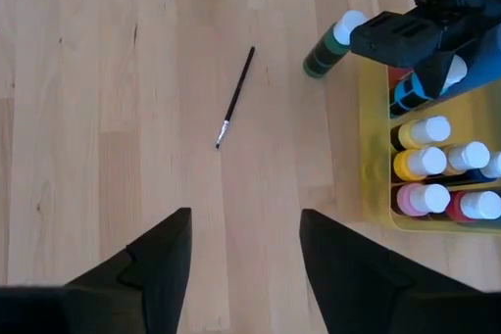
Prompt: How far do you have to raise or lower the gripper, in its own frame, to point straight at the small blue paint bottle at pixel (410,92)? Answer in centimeters.
Response: up: 1.2

Prompt: What lateral offset separates the small blue paint bottle at pixel (410,92) from the gripper's fingertips? Answer in centimeters.
Response: right: 19.8

Prompt: Check whether the thin dark brush at pixel (234,97) sits less than 70 centimetres away from the jaw tips. (Y/N)
Response: Y.

Prompt: Does the TCP fall short of the small blue paint bottle at pixel (410,92) after 20 centimetres along its heading? (Y/N)
Response: Y.

